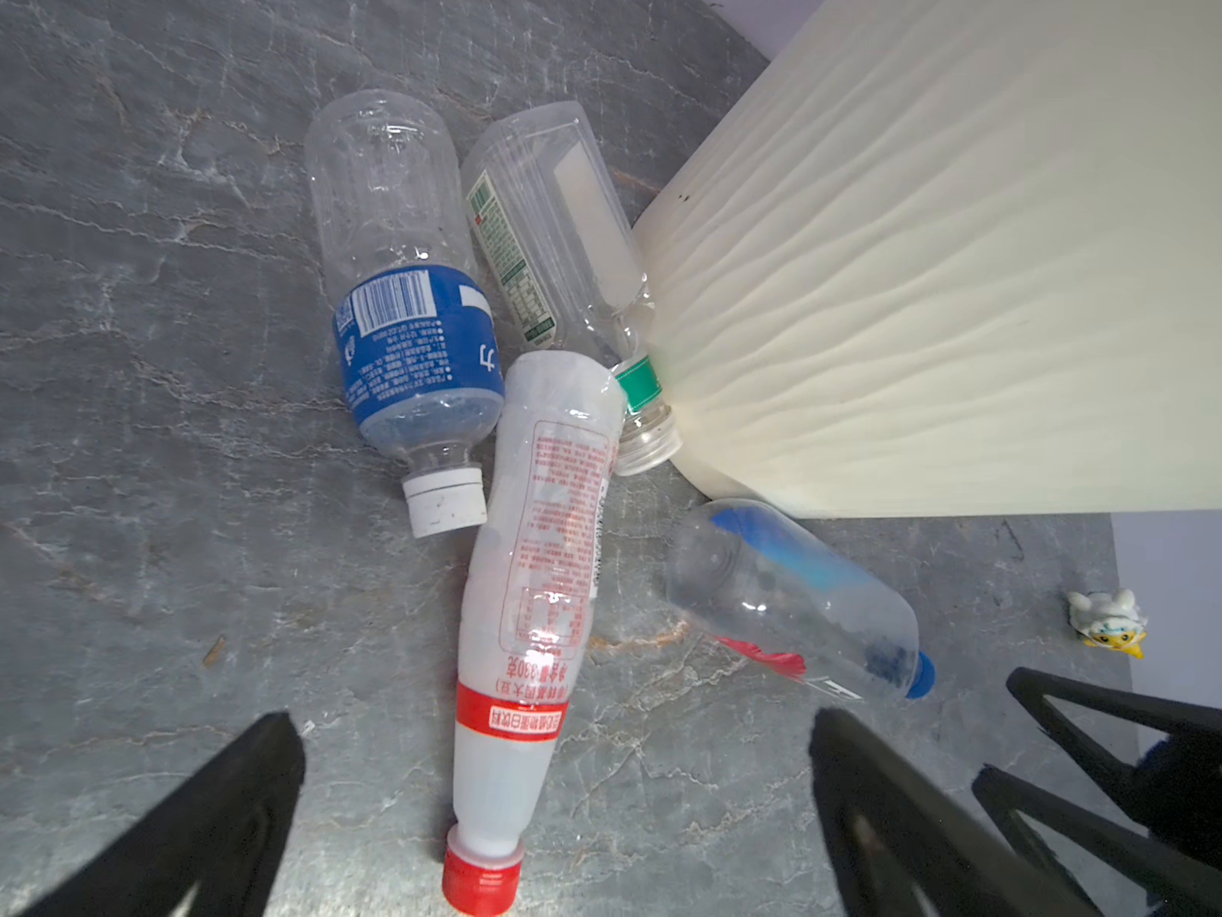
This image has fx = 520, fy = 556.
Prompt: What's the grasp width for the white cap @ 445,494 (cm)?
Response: 3cm

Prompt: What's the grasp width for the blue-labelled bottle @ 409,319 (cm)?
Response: 6cm

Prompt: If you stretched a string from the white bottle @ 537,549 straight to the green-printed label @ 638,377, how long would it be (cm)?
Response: 10cm

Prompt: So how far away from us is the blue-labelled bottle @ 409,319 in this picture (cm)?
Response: 19cm

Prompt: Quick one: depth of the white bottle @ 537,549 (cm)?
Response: 20cm

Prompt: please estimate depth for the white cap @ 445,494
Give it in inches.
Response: 8in

